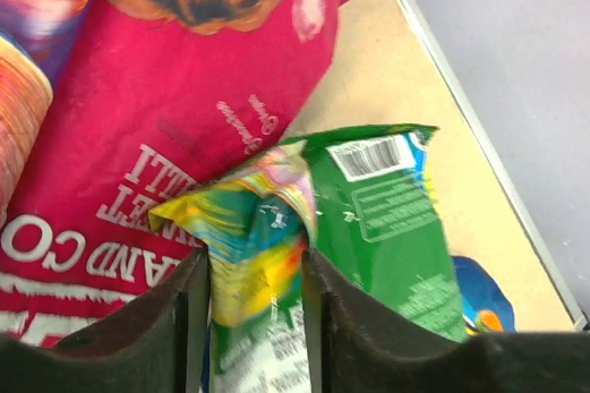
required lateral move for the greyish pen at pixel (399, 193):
not in this picture
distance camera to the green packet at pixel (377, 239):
0.178 m
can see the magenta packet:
yes
